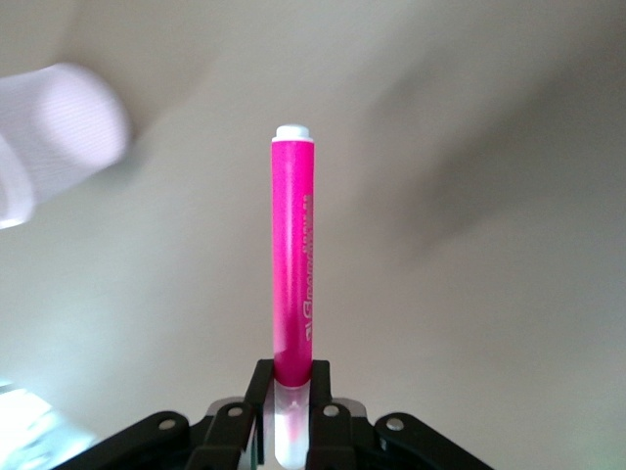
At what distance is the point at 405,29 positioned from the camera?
0.652 ft

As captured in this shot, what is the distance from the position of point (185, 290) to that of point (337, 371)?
177 millimetres

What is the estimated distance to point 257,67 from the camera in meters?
0.233

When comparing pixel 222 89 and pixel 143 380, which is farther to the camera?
pixel 143 380

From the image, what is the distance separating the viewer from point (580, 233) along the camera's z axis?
0.234 metres

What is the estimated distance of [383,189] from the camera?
257 mm

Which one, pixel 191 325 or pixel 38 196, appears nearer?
pixel 38 196

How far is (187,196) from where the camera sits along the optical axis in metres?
0.312

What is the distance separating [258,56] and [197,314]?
0.275 m

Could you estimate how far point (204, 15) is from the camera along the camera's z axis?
224 mm

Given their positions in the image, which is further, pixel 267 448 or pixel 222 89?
pixel 222 89

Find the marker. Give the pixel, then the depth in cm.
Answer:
[291, 265], 13.4 cm

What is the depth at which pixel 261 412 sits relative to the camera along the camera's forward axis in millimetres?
126

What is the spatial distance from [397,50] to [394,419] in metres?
0.184

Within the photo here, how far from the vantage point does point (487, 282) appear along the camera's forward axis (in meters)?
0.275

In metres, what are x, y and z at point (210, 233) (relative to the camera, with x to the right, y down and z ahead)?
(-0.091, -0.005, 0.329)

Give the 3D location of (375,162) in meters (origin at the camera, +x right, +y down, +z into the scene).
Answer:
(0.038, -0.050, 0.247)

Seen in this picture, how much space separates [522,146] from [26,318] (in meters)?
0.631
